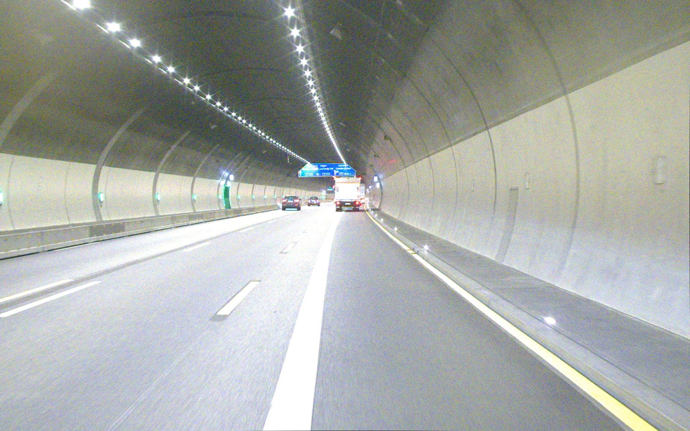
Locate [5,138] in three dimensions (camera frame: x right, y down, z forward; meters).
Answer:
(-12.41, -2.67, 45.32)

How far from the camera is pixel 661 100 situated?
14.3 meters

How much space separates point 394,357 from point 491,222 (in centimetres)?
1963

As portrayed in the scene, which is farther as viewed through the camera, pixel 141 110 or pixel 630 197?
pixel 141 110

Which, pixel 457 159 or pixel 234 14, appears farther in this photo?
pixel 234 14

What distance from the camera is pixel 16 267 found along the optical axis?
2433 cm

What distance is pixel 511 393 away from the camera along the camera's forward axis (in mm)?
9601

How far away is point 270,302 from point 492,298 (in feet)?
10.7

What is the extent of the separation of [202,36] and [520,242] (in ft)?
93.0

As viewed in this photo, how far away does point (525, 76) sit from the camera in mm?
22782

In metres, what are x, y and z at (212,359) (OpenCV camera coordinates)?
(-1.20, 1.36, 11.34)

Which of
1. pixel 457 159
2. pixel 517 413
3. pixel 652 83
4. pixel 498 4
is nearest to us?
pixel 517 413

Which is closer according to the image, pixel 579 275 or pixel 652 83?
pixel 652 83

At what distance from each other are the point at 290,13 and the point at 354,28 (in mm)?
4854

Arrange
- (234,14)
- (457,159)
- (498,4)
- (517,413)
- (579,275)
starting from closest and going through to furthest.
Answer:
(517,413) → (579,275) → (498,4) → (457,159) → (234,14)

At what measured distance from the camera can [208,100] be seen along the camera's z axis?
7521 cm

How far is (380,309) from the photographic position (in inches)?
658

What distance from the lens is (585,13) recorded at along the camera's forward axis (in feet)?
53.8

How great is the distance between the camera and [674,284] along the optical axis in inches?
527

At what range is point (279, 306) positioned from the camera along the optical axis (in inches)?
659

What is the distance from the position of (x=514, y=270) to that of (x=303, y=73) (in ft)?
144

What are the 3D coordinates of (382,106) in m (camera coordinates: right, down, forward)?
(1.94, -5.09, 60.38)

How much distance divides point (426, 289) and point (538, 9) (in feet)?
15.6
